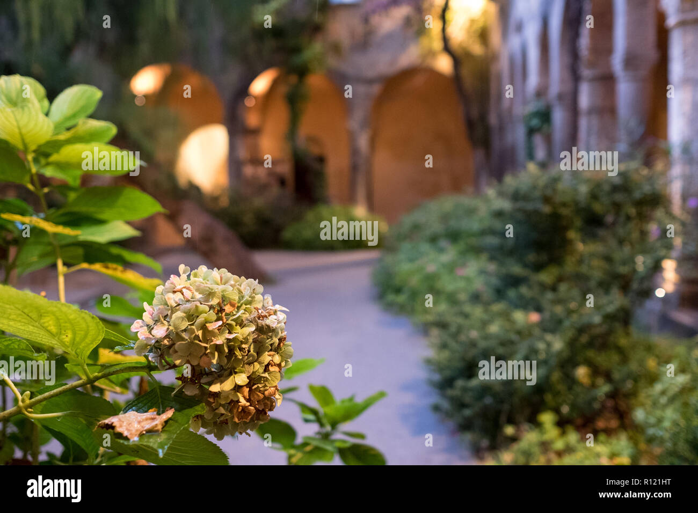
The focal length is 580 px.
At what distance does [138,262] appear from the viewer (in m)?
1.02

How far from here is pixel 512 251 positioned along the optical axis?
13.1ft

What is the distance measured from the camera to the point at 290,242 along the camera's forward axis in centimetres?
1234

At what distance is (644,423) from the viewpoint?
2420 mm

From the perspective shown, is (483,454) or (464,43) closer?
(483,454)

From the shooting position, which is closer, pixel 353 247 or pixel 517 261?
pixel 517 261

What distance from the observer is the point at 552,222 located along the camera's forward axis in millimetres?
3730

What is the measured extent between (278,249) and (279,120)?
199 inches

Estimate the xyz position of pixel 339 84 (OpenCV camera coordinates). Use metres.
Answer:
(-0.24, -4.45, 15.05)

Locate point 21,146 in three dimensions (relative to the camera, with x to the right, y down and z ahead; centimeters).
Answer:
(-45, -15, 80)

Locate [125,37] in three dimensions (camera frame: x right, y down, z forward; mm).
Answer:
(-2022, -1983, 5258)

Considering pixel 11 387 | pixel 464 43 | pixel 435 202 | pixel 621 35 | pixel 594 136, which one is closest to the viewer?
pixel 11 387

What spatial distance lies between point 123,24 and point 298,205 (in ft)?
29.0

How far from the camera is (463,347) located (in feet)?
10.7

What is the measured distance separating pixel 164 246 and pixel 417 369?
4.42m

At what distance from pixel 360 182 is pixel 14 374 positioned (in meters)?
14.9

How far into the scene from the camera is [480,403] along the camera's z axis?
2.88 m

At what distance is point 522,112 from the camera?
11.2 meters

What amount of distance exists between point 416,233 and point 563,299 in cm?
601

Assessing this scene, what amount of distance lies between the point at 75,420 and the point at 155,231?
10079 millimetres

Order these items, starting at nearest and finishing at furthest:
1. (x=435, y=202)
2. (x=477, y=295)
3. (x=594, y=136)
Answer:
(x=477, y=295)
(x=594, y=136)
(x=435, y=202)

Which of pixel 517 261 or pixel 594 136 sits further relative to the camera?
pixel 594 136

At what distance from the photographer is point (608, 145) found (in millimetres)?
5375
